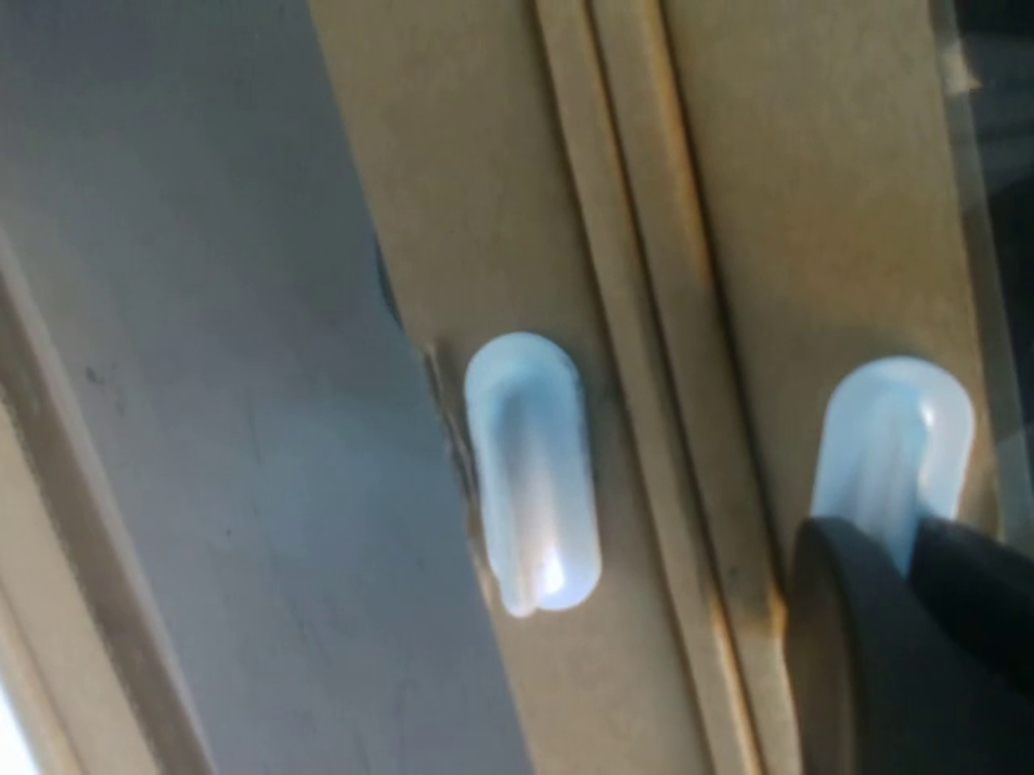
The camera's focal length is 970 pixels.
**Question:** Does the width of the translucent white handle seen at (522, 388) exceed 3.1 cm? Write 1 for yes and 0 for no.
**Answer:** 0

